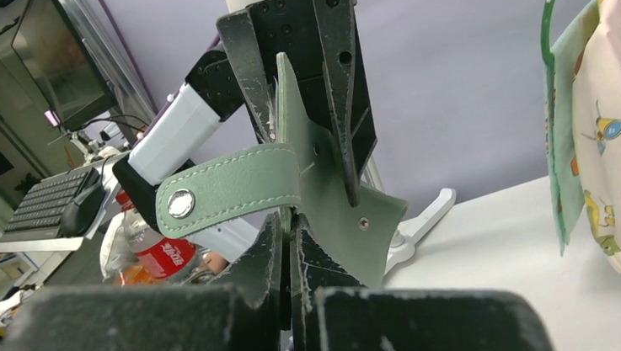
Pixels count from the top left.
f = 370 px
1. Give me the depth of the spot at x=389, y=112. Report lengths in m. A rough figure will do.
approx. 0.72 metres
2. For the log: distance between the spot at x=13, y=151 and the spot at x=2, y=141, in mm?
approx. 169 millimetres
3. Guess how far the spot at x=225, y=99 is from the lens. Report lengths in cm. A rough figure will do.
approx. 35 centimetres
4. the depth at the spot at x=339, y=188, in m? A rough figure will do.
approx. 0.19 metres
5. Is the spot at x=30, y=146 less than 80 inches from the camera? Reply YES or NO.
NO
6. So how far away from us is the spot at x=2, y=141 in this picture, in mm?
approx. 4438 millimetres
